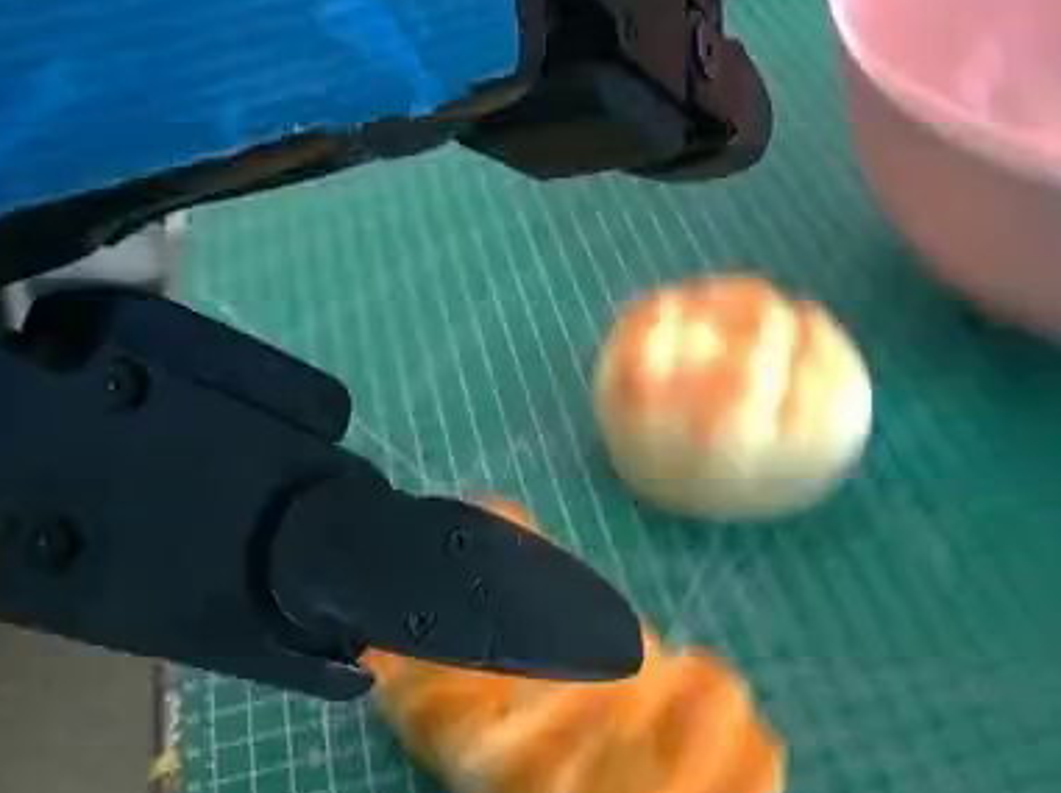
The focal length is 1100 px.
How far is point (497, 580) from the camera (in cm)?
11.4
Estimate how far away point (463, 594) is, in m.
0.110
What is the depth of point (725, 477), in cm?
30.5
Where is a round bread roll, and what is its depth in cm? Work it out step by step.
Pixel: (731, 390)
Edge pixels: (594, 397), (870, 397)
Span in pixels = 870 - 594 = 276 px
Physical span: about 8.0 cm
Depth = focal length * physical span / span in pixels = 1100 * 8.0 / 276 = 31.9 cm
